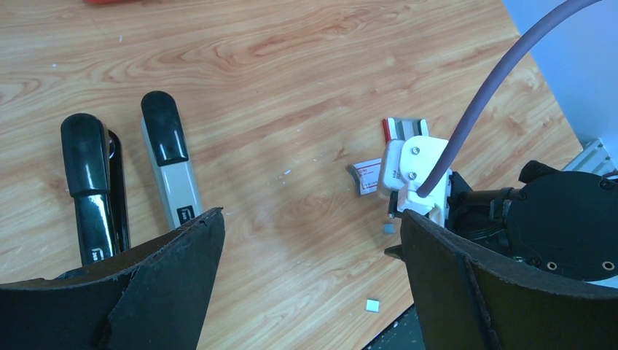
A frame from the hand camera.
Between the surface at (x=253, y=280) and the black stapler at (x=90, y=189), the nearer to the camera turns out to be the black stapler at (x=90, y=189).
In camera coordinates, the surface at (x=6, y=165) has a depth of 26.0 centimetres.
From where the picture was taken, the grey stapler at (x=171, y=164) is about 26.5 centimetres away.
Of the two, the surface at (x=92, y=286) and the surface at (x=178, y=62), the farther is the surface at (x=178, y=62).
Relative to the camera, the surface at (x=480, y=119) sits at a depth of 51.1 centimetres.
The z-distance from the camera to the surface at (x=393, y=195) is 22.2 centimetres.
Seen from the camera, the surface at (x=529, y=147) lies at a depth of 54.5 centimetres.
